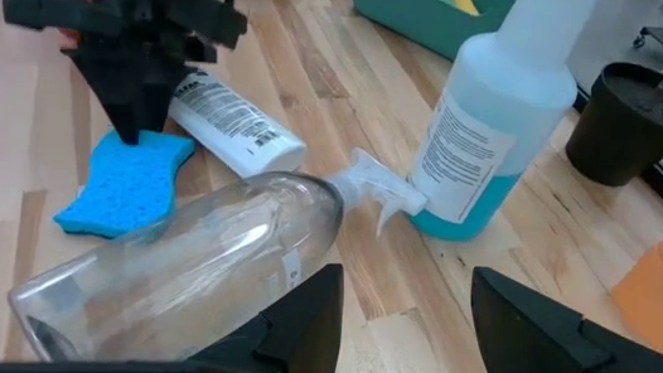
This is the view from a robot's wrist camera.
Q: Give the lateral move that would center the gripper on the blue sponge at 124,199. Report lengths in metres. Leave out the unit. Use signs: + is right.
A: -0.196
Q: How far does the TCP still need to travel forward to reach the level of the blue sponge at 124,199, in metres? Leave out the unit.
A: 0.195
